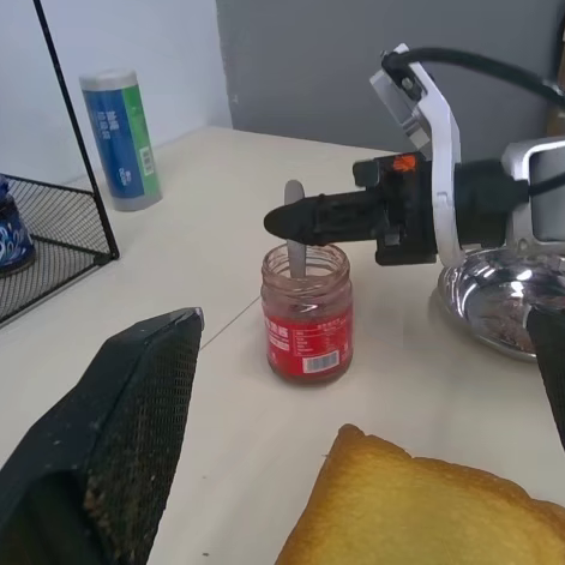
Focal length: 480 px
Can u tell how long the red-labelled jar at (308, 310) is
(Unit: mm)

It comes to about 86 millimetres.

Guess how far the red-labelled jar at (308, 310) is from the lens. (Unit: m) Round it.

The red-labelled jar at (308, 310) sits about 0.28 metres away.

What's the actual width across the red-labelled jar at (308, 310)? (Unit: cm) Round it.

Probably around 5 centimetres.

